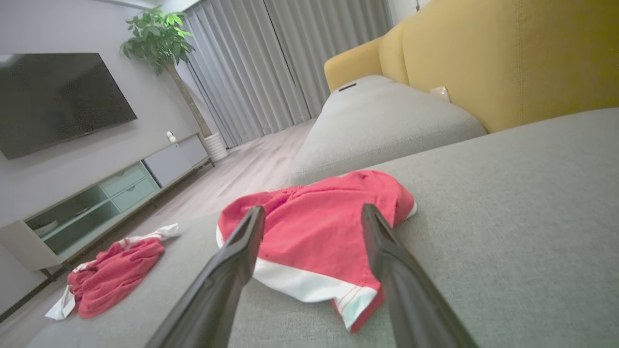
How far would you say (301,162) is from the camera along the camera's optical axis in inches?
29.51

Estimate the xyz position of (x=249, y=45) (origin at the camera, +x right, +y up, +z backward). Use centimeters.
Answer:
(-90.3, 220.3, -350.9)

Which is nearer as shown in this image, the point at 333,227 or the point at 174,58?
the point at 333,227

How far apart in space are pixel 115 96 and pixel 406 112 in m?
2.98

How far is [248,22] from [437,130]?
379.1 cm

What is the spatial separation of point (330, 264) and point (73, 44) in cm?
339.6

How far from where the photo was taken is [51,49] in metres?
1.97

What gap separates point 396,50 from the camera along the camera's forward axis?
1.53 metres

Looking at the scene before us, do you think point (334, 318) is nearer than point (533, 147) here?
Yes

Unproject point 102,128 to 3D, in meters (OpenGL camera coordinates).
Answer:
(-1.998, 0.622, -2.227)

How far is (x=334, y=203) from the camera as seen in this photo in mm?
245

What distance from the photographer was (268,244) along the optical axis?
243 millimetres

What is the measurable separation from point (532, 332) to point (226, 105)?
441.0 cm

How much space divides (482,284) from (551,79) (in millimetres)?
536

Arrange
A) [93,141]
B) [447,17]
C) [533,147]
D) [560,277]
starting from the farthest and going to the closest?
[93,141]
[447,17]
[533,147]
[560,277]

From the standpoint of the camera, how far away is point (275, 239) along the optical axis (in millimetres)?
248

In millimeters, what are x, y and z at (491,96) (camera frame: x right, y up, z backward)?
(439, 234, -562)

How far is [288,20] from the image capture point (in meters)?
3.30

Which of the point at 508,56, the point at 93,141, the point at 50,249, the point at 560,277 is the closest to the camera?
the point at 560,277

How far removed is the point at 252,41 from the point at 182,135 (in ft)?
5.64

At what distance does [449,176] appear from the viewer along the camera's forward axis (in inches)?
12.42

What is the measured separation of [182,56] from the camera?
3045mm

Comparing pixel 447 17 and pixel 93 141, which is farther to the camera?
pixel 93 141
